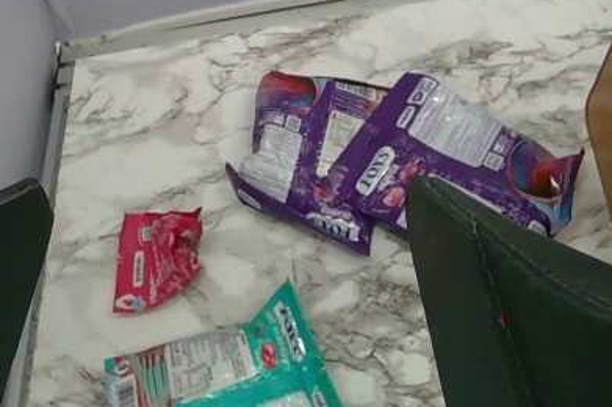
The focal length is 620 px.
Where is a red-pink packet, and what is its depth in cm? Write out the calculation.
Location: (158, 243)
Endpoints: (157, 213), (157, 306)
Apparent size = 306 - 213 = 93 px
Actual size: about 7.5 cm
Depth = focal length * actual size / apparent size = 620 * 7.5 / 93 = 50.0 cm
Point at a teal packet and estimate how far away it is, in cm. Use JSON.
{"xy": [230, 404], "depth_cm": 39.8}
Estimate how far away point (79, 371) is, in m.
0.468
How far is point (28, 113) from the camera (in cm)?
60.5
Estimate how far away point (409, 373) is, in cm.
42.6
